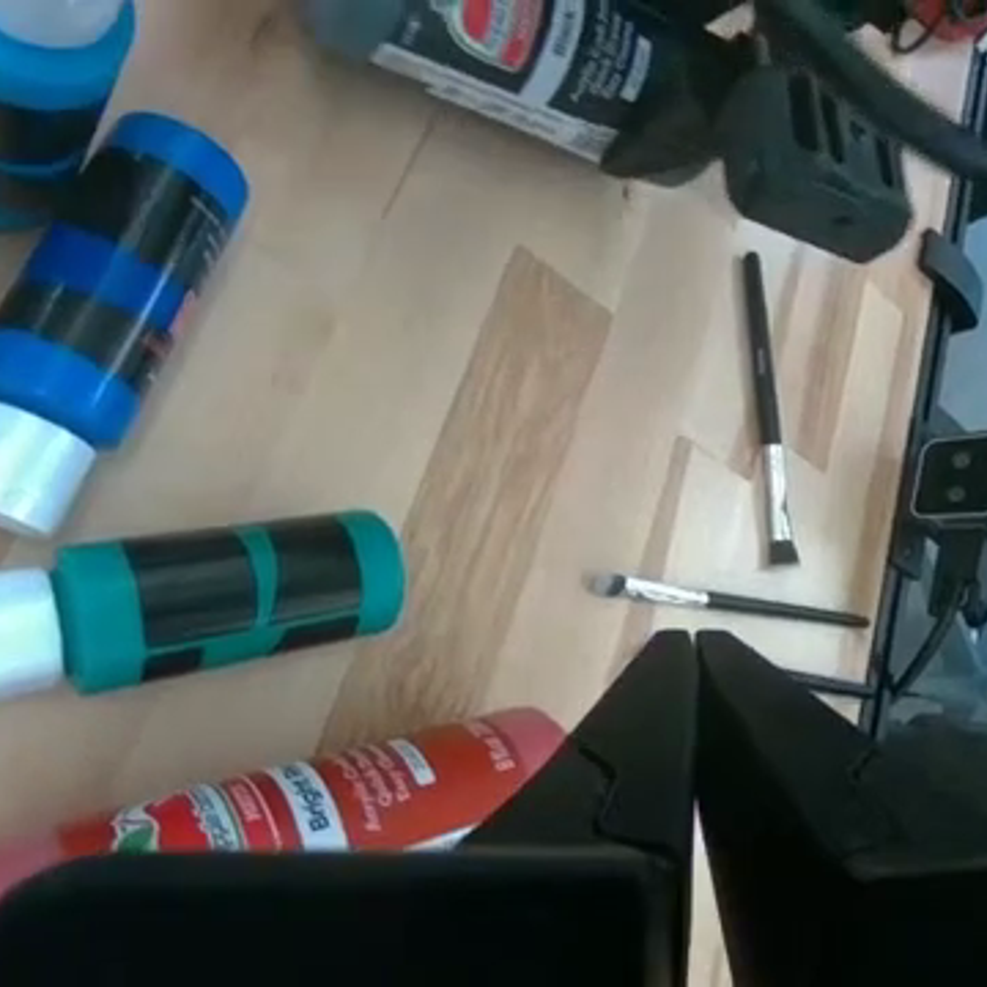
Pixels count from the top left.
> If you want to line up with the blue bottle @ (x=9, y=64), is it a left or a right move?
left
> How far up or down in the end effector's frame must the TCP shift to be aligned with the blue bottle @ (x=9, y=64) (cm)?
7.4 up
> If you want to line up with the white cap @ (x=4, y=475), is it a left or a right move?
left
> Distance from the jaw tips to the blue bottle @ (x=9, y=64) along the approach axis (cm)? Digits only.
6.9
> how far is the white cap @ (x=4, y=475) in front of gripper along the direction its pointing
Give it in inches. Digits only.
2.9
